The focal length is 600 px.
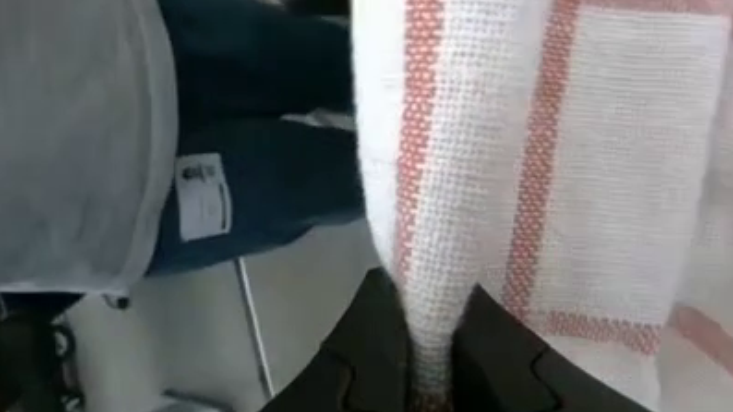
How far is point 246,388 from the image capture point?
187.9cm

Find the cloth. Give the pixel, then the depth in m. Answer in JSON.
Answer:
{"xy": [425, 353], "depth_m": 0.087}

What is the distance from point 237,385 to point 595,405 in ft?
6.50

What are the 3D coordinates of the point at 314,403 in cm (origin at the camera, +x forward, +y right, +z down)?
(6.1, -0.5, 2.0)

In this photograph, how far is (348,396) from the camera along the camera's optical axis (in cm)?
6.2

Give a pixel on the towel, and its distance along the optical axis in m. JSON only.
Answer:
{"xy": [420, 298], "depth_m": 0.088}

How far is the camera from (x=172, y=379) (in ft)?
7.42

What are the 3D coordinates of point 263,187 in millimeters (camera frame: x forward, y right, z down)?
(676, -117, -21)

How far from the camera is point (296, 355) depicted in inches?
66.11

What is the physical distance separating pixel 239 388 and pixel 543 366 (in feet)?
6.46

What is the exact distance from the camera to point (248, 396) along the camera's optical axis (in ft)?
6.16

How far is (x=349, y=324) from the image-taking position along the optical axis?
8.1cm

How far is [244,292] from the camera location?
1.81 metres

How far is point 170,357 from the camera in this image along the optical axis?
7.366 feet

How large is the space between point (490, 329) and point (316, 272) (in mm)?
1486
